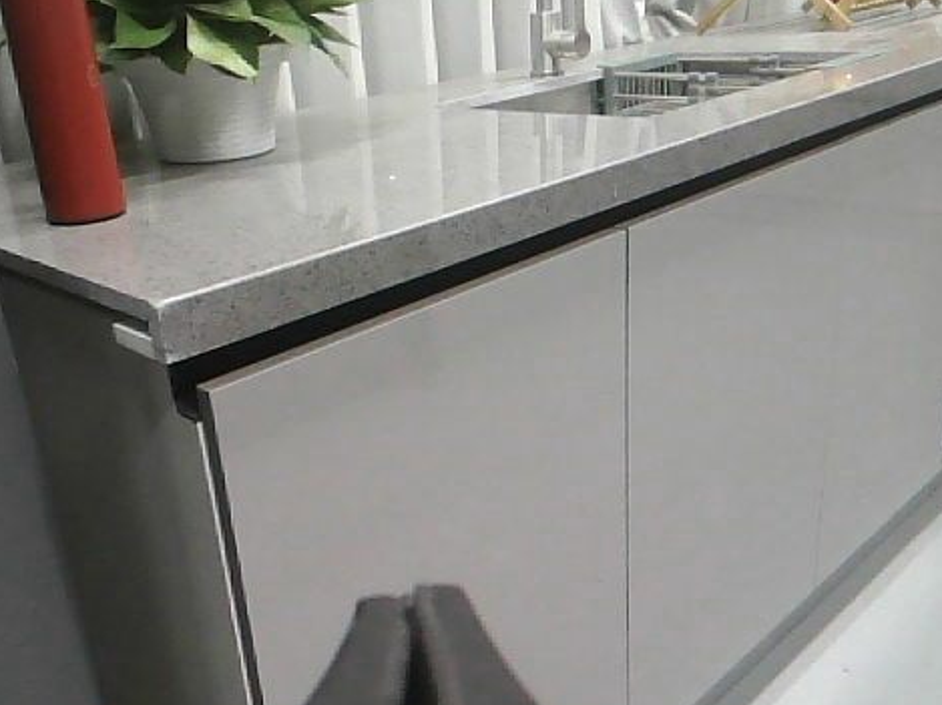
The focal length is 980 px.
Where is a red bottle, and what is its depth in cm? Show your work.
Pixel: (57, 71)
Endpoints: (17, 80), (99, 61)
Size in pixels = sqrt((99 - 17)^2 + (80 - 61)^2) = 84 px
True size ≈ 6.6 cm
Depth = focal length * true size / size in pixels = 980 * 6.6 / 84 = 77.0 cm
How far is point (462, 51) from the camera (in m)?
1.598
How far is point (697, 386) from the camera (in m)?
1.144
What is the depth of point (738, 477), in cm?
128.0
